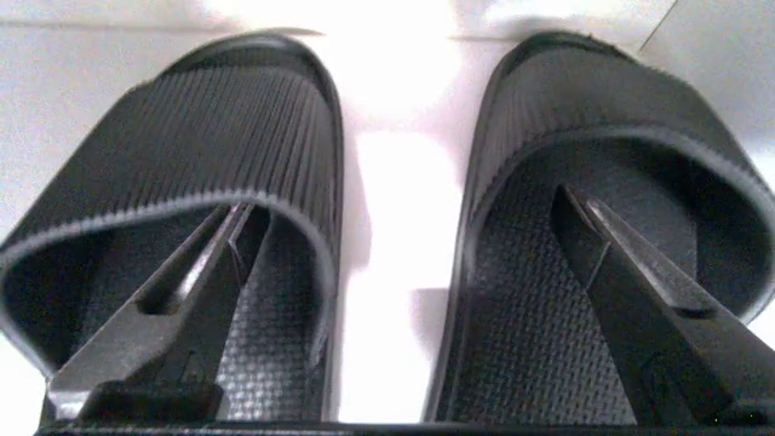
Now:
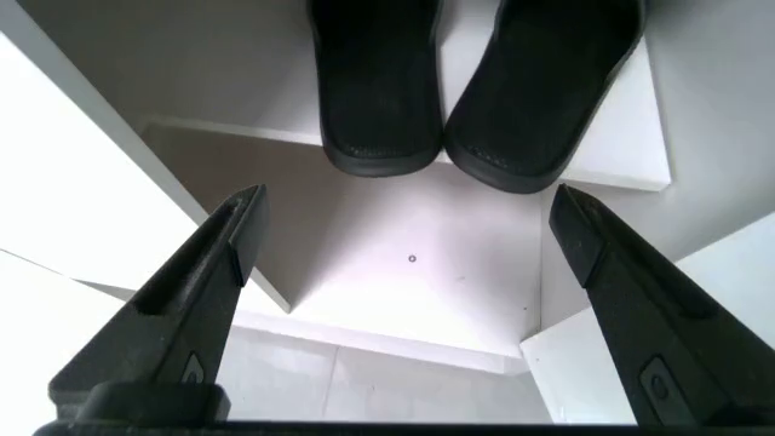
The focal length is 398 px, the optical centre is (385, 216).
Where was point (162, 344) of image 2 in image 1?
on the gripper
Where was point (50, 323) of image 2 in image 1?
out of view
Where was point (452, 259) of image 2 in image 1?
out of view
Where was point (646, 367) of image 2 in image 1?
on the gripper
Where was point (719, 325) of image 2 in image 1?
on the gripper
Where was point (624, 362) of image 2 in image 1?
on the gripper
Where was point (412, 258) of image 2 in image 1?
out of view
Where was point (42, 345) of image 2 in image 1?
out of view
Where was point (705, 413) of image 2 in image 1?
on the gripper
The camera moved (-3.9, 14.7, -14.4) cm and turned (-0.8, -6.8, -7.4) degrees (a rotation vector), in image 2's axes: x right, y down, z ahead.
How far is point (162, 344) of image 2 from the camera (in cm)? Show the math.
In image 1: it moves with the camera, so can't triangulate
Depth by eye ≈ 7.1 cm
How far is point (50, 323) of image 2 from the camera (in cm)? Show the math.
In image 1: out of view, so can't triangulate
Depth by eye ≈ 59.0 cm
